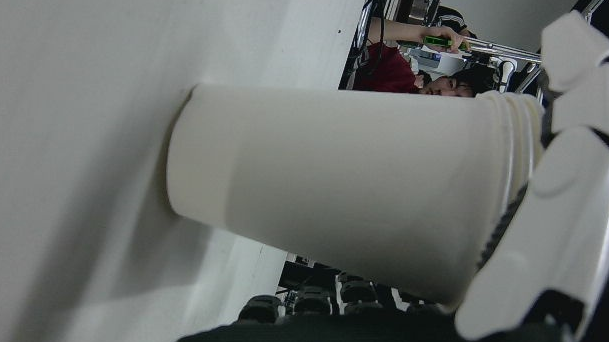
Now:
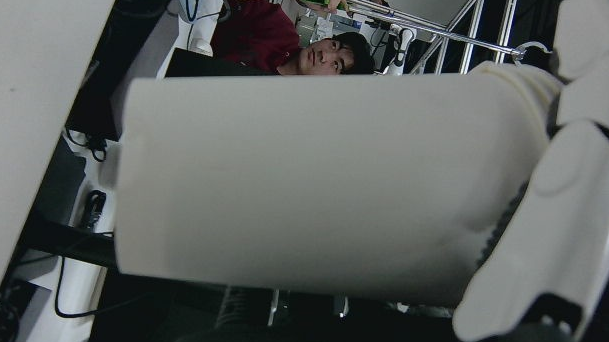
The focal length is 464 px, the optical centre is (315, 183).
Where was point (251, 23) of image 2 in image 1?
[373, 67]
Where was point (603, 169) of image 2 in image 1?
moved
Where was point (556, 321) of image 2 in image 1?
on the gripper
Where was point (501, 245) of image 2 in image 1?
on the gripper
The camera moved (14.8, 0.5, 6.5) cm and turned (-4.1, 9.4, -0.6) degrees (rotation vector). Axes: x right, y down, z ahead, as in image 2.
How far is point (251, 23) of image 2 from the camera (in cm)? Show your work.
Match in image 1: (373, 67)
Lens distortion: small
Without the rotation = (373, 67) rotated by (4.1, -9.4, 0.6) degrees = (298, 32)
Disparity in x = 298 - 251 = 47 px
Pixels from centre = 298 - 315 = -17 px
Depth = (focal length × move right - pixels from centre × move ahead) / disparity = (464 × 14.8 - (-17) × 6.5) / 47 = (6867.2 - (-110.5)) / 47 = 6977.7 / 47 = 148.5 cm
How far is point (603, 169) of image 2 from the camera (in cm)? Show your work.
Match in image 1: it moved, so can't triangulate
Depth ≈ 7.4 cm
